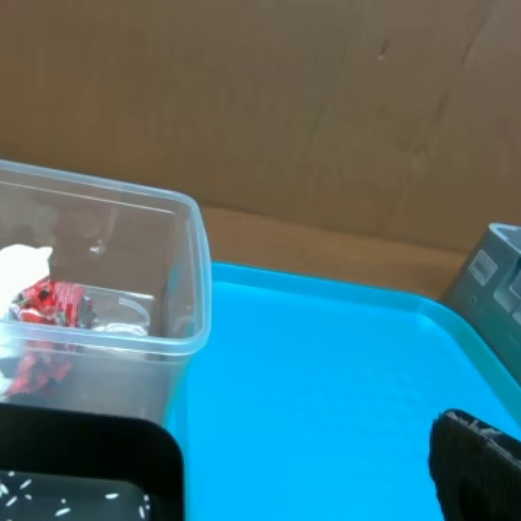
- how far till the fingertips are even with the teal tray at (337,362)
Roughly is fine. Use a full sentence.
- Along the tool axis, the teal tray sits beyond the tool tip by 25 centimeters.
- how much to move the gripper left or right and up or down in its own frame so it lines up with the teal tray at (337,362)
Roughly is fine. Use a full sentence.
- In the end effector's frame, pointing the fingers straight at the teal tray at (337,362) calls for a shift of 11 centimeters to the right and 18 centimeters down.
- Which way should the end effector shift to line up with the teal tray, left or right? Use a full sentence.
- Relative to the end effector, the teal tray falls on the right.
